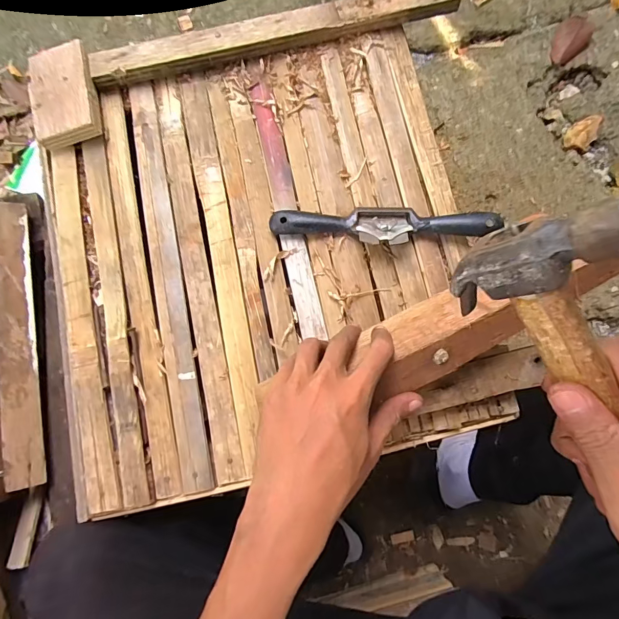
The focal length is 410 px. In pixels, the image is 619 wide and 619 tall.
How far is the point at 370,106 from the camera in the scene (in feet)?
1.301

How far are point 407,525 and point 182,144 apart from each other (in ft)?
2.229

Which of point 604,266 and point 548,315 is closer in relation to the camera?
point 548,315

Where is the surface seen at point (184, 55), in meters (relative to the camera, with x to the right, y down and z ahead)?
(-0.117, -0.240, 0.384)

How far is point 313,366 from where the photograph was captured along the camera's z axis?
0.285 metres

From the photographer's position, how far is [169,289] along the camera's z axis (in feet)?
1.201

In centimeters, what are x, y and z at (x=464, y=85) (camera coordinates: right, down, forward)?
(31.8, -46.1, 83.8)

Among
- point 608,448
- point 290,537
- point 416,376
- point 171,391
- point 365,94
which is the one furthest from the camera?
point 365,94

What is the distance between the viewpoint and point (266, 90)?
1.310 feet

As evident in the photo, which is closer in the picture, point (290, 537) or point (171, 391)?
point (290, 537)

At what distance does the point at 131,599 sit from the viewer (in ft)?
1.140

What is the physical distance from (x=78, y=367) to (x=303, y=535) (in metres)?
0.244

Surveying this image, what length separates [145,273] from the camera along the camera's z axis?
1.219 ft

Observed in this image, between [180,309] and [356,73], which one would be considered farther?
[356,73]

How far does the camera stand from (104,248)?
1.213 feet

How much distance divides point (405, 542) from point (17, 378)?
68.8 cm

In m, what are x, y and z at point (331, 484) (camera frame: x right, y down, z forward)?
(0.013, 0.103, 0.240)

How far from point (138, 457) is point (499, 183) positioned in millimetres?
783

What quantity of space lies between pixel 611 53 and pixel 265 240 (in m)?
0.947

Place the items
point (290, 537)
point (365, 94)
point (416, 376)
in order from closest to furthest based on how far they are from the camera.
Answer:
1. point (290, 537)
2. point (416, 376)
3. point (365, 94)

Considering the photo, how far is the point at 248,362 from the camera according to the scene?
360 mm

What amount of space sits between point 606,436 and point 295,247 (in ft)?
0.872

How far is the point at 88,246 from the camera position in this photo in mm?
373
